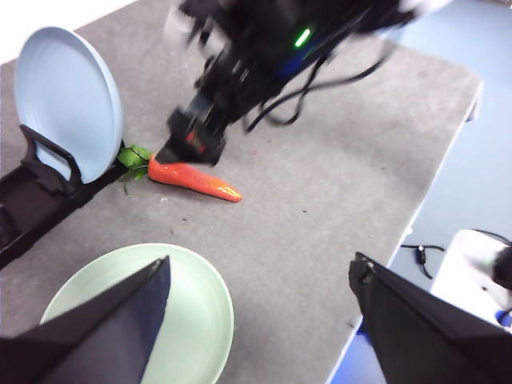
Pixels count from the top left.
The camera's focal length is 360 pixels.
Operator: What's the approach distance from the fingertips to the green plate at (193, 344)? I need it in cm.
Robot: 19.1 cm.
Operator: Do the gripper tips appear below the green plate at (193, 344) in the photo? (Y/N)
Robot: N.
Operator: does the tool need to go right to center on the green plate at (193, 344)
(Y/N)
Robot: N.
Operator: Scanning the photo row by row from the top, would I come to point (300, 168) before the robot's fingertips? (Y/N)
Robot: Y.
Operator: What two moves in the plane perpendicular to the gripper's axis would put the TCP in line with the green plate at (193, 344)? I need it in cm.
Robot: 7.3 cm left, then 21.5 cm down.
